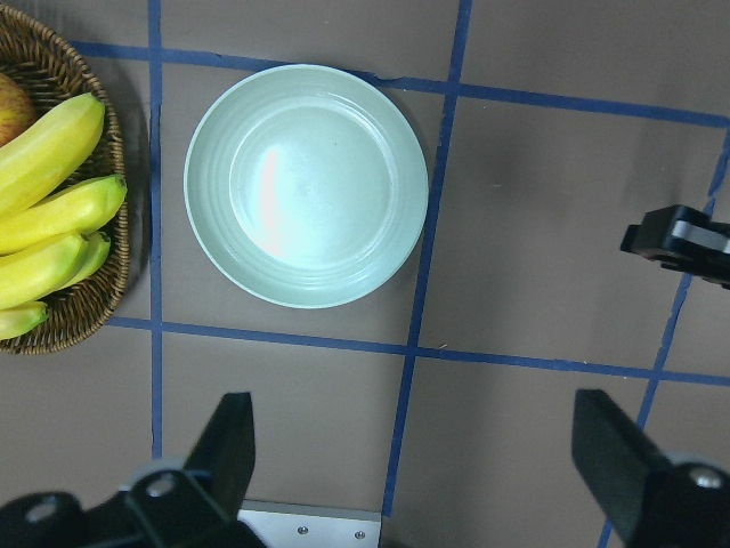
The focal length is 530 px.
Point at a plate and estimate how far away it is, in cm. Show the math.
Position in the image: (308, 177)
Opposite edges: (184, 186), (427, 186)
Size in pixels = 427 − 184 = 243 px
Real size ≈ 19.6 cm
Distance from the camera = focal length × real size / size in pixels = 530 × 19.6 / 243 = 42.7 cm
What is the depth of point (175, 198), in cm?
45.7
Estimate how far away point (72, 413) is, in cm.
52.3
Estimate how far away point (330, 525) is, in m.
0.56
